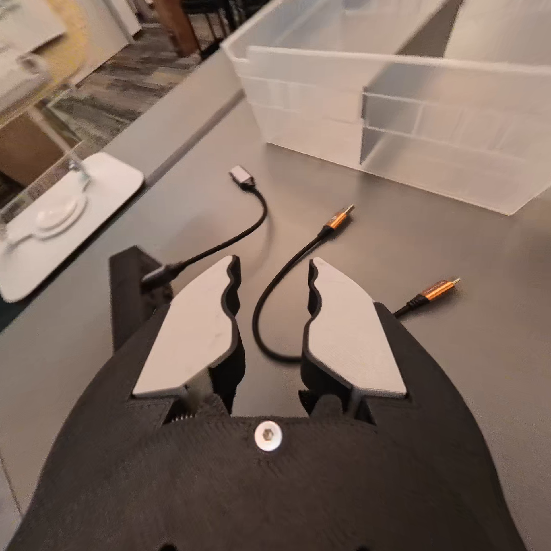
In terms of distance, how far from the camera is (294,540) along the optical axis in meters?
0.04

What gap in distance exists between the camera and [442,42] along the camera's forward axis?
0.816 feet

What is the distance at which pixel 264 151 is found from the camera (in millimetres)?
294

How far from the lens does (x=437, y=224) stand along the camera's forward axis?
0.20m

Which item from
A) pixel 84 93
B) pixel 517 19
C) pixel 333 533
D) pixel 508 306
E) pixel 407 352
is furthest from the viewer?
pixel 84 93

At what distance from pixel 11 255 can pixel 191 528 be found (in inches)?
17.60

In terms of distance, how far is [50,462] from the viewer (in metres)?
0.05

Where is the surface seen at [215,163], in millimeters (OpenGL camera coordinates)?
(-80, 149, -307)

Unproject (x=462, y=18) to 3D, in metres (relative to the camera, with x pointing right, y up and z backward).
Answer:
(0.198, 0.272, -0.244)

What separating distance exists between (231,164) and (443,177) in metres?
0.23

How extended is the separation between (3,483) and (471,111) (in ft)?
1.42

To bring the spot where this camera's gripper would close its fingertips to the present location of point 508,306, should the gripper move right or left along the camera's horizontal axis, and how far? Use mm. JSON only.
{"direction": "right", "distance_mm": 162}

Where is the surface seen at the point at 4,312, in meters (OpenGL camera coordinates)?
(-0.322, -0.044, -0.275)

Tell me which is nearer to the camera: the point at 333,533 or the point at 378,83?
the point at 333,533

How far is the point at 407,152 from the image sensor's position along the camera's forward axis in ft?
0.64

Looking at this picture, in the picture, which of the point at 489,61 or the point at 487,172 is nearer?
the point at 487,172

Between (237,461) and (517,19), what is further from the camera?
(517,19)

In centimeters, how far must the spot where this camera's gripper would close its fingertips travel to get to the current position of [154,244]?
18.7

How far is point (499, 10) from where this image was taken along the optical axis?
22.7 centimetres

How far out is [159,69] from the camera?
7.678 ft

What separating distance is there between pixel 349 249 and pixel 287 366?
114mm

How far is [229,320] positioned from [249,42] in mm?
284

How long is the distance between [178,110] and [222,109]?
8.7cm

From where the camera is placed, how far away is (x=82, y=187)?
34.3 centimetres

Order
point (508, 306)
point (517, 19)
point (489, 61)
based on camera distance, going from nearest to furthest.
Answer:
1. point (508, 306)
2. point (517, 19)
3. point (489, 61)

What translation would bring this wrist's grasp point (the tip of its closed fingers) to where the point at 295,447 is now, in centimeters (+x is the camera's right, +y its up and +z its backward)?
(0.5, -4.5, 9.6)

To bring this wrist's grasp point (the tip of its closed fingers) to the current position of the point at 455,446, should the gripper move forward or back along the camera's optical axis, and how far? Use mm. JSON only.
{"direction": "back", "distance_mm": 92}
